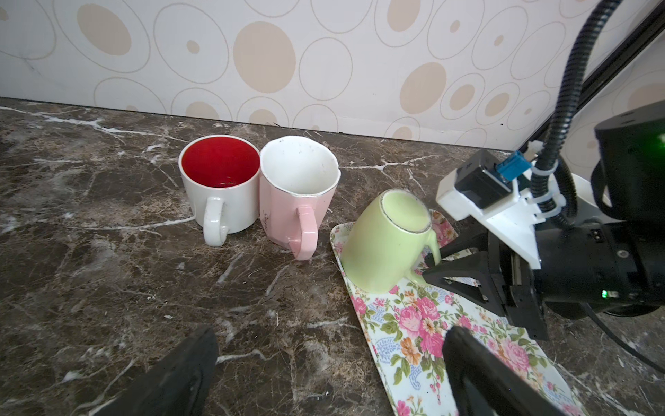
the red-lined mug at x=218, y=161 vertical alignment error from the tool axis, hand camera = up by 0.2 inches
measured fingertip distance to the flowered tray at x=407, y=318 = 8.6 inches
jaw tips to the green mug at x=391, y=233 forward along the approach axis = 5.2 inches
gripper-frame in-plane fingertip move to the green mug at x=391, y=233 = right by 2.4 inches, down by 1.5 inches
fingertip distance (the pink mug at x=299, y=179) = 8.3 inches
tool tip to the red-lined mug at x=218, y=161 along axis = 8.8 inches
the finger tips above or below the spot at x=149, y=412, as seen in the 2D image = above
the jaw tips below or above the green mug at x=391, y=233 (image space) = below
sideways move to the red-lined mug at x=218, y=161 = left by 5.5 inches
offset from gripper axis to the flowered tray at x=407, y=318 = right by 3.6 inches, down by 5.8 inches
